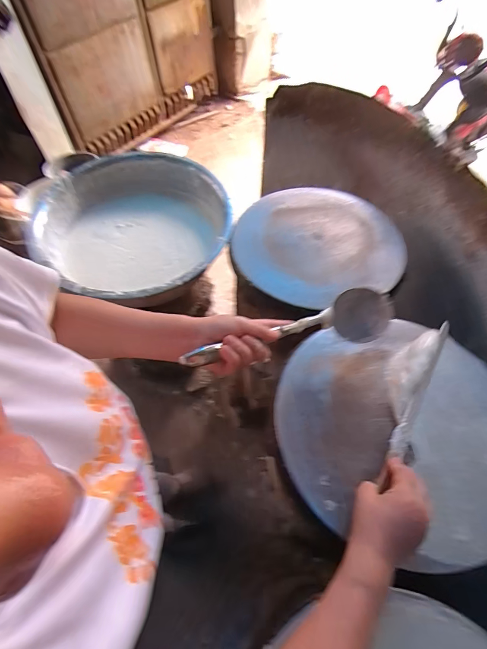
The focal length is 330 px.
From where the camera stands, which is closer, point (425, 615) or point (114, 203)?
point (425, 615)

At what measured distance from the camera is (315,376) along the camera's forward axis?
1.822 ft

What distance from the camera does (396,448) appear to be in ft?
1.530

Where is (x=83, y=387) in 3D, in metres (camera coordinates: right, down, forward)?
(-0.150, 0.059, 0.313)

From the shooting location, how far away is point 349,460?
479mm

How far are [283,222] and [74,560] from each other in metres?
0.717

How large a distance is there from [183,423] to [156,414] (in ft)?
0.455

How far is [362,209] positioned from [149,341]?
2.142 ft

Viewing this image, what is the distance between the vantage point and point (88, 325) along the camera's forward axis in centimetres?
40.5

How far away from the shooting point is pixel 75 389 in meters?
0.302

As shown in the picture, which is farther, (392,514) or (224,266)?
(224,266)

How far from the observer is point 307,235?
75.4cm

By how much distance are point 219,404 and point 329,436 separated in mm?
989

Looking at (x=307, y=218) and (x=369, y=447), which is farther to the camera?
(x=307, y=218)

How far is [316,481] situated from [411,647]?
0.201 m

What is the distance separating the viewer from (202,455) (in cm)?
138.8

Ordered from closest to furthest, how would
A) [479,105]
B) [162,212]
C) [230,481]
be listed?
1. [162,212]
2. [230,481]
3. [479,105]

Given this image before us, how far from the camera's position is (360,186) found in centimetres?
102.4

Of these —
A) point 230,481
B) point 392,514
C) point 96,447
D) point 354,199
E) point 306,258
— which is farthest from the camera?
point 230,481

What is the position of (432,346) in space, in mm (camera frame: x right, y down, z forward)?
(309, 36, 545)

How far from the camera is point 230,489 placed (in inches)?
50.65

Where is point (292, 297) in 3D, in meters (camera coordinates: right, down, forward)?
(0.098, -0.053, 0.666)

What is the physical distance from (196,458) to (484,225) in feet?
4.085
